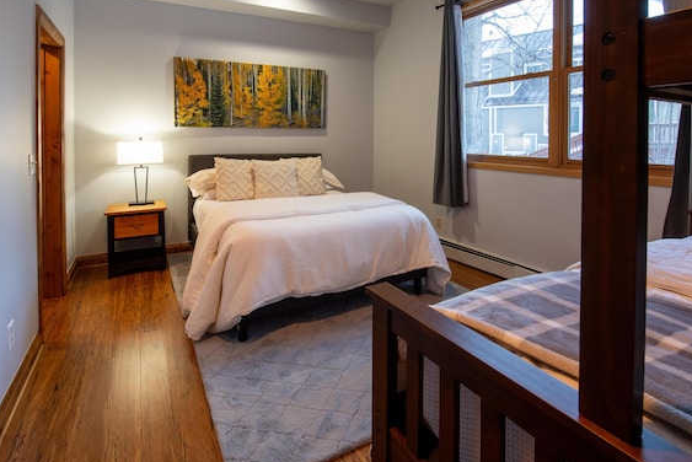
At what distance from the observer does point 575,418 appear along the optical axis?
1.83 ft

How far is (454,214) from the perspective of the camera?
14.3 feet

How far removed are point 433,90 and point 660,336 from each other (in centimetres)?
386

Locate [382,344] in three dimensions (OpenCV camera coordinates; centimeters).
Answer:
(10, 29, 111)

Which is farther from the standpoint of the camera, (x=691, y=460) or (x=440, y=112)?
(x=440, y=112)

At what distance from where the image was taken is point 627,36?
0.47 meters

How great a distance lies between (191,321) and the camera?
2575 millimetres

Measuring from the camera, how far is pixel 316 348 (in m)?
2.49

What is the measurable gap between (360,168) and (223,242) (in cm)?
308

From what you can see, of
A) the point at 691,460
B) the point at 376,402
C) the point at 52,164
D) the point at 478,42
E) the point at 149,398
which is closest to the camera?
the point at 691,460

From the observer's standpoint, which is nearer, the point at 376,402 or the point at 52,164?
the point at 376,402

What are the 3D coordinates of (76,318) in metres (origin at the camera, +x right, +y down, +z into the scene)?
(-1.80, 0.59, 2.96)

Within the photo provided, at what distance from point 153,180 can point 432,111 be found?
291cm

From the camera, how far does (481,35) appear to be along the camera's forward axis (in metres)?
3.92

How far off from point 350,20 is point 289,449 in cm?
443

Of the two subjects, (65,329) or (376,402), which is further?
(65,329)

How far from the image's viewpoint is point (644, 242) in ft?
1.60

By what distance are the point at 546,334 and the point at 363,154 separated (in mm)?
4684

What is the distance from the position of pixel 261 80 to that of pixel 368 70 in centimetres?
140

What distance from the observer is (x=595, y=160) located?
1.68 feet

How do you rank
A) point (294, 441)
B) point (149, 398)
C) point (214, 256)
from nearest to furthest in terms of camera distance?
point (294, 441) < point (149, 398) < point (214, 256)

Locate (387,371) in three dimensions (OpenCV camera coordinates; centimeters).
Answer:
(11, 36, 110)

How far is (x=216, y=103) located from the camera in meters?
4.54
